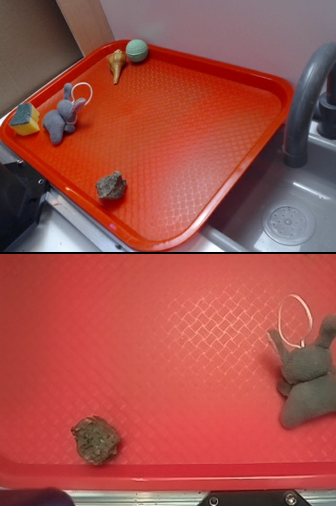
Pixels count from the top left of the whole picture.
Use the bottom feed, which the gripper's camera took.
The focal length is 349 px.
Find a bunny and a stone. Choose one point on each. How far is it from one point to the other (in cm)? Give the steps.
Bunny: pixel (309, 376), depth ≈ 24.5 cm
Stone: pixel (96, 438), depth ≈ 26.1 cm
Offset across the image ≈ 16.2 cm
Depth offset = 26.1 - 24.5 = 1.6 cm
Distance = sqrt(offset across the image^2 + depth offset^2) = sqrt(16.2^2 + 1.6^2) = 16.3 cm
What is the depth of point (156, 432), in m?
0.28
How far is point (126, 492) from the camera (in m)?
0.28
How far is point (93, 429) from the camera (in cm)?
26.2
